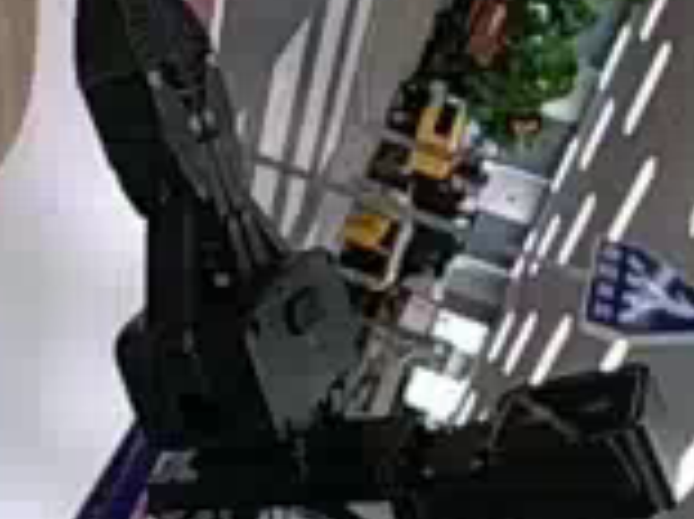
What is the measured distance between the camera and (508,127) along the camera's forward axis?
34.530 ft

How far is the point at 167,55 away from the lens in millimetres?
322

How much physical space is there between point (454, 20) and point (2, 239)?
33.091 ft

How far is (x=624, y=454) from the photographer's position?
30.3 cm

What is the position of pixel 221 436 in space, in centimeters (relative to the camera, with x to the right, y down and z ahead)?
(-4.2, 5.8, 32.5)

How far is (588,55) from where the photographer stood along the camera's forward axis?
10.51 m

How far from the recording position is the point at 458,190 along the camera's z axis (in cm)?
1051.4

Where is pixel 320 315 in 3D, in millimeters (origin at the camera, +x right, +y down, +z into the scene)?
(-11, 19, 353)

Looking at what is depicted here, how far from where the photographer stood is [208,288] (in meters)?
0.33

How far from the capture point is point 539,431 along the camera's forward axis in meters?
0.32

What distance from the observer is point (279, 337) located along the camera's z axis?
327 millimetres

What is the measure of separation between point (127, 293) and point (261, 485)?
1.525ft

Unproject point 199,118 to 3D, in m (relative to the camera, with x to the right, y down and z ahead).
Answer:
(-0.051, -0.049, 0.334)

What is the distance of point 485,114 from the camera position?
1039.3cm
